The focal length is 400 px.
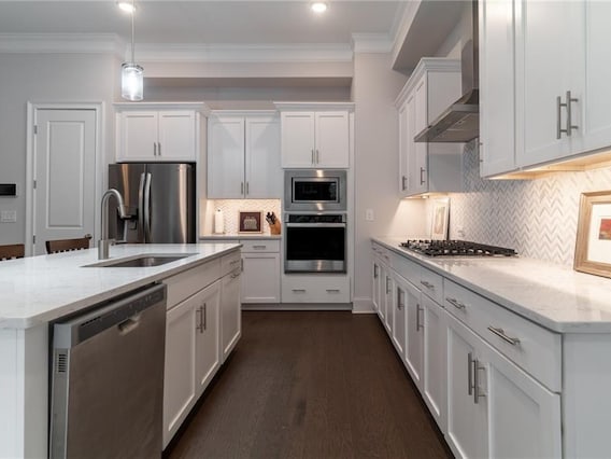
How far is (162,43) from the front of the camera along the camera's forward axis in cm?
470

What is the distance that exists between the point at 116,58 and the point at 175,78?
2.14 feet

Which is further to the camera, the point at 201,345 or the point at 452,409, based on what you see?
the point at 201,345

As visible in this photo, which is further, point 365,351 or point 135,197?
point 135,197

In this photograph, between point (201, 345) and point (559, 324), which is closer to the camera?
point (559, 324)

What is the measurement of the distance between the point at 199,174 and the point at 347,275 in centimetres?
207

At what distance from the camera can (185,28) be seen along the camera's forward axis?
14.1ft

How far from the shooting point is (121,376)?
4.28 ft

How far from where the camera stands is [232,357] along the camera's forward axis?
10.2 feet

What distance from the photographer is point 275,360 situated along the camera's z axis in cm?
304

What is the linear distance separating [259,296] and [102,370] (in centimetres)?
342

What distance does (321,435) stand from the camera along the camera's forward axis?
2.00 m

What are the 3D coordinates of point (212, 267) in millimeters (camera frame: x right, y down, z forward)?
(-577, 238, 2499)

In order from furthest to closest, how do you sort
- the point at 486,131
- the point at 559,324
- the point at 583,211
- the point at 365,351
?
the point at 365,351, the point at 486,131, the point at 583,211, the point at 559,324

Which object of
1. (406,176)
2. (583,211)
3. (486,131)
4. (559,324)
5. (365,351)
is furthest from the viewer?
(406,176)

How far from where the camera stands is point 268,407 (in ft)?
7.52

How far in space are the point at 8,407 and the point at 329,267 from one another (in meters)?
3.73

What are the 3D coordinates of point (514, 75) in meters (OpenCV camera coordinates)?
(0.90, -0.66, 1.68)

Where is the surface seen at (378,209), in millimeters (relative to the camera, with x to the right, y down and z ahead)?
(826, -225, 4497)

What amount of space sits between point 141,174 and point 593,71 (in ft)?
13.9

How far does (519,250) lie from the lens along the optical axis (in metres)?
2.38

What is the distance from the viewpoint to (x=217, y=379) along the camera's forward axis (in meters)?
2.66

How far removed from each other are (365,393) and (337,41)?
3.80m
